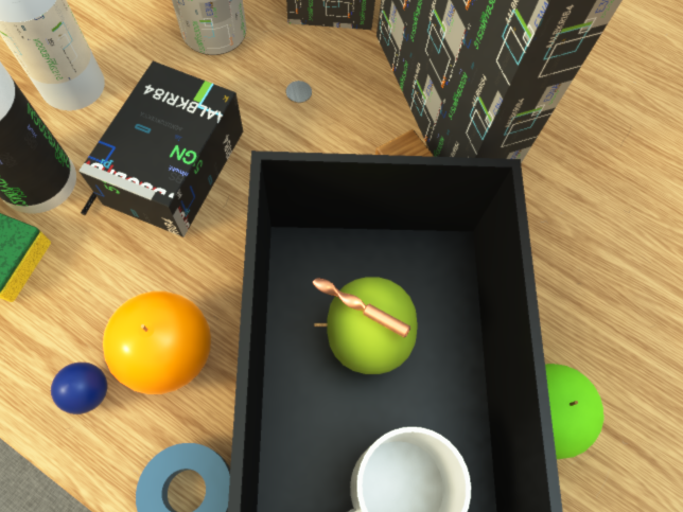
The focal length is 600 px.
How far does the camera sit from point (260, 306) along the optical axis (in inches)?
17.93

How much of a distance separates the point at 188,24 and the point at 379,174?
0.266m

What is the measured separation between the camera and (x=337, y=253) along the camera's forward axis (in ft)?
1.773

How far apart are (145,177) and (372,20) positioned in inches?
11.61

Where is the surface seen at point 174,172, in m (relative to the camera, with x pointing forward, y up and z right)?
(0.497, 0.068, -0.136)

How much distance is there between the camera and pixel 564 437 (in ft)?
1.417

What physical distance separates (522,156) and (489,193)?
66mm

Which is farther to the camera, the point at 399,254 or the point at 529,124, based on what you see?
the point at 399,254

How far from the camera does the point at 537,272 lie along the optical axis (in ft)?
1.789

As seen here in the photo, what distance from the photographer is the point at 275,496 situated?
463 mm

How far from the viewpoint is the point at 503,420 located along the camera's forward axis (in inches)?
17.87

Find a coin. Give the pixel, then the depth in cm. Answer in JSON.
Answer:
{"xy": [298, 91], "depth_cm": 60.5}

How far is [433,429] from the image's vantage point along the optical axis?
1.596 ft

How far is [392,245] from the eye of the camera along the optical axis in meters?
0.546

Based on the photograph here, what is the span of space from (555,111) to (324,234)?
0.276 metres

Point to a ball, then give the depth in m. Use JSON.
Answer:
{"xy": [79, 388], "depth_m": 0.453}

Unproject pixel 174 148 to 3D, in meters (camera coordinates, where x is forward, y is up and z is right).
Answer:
(0.505, 0.089, -0.138)

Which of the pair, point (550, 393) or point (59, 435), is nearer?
point (550, 393)
